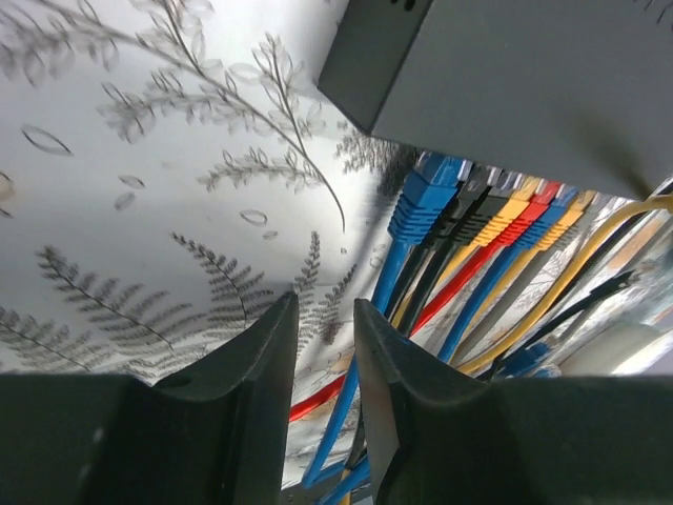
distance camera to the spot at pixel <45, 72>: 72 mm
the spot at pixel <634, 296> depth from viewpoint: 407 mm
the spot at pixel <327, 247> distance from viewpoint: 140 mm
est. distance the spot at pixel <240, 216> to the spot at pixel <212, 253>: 14 mm
